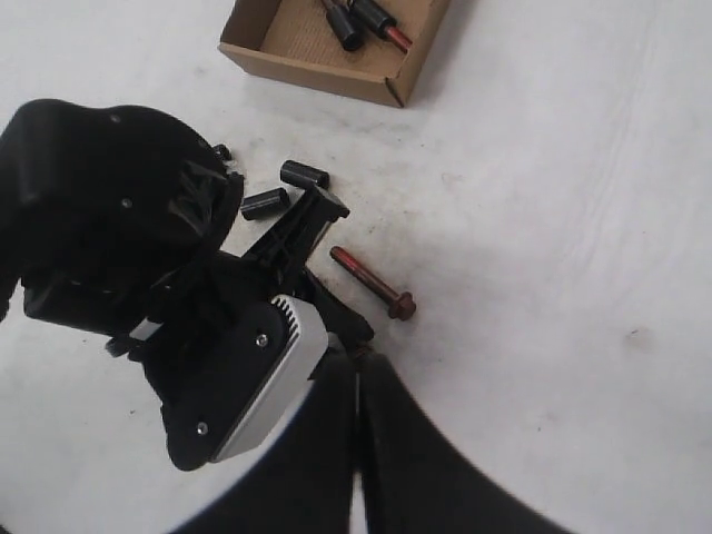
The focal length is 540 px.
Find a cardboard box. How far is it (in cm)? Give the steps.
Position in the image: (312, 68)
Endpoints: (225, 53), (427, 53)
Span in pixels = 427 − 225 = 202 px
Real span ≈ 15.6 cm
Distance = focal length × real span / span in pixels = 540 × 15.6 / 202 = 41.7 cm
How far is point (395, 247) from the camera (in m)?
0.37
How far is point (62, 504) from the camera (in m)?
0.41
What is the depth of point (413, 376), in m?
0.34
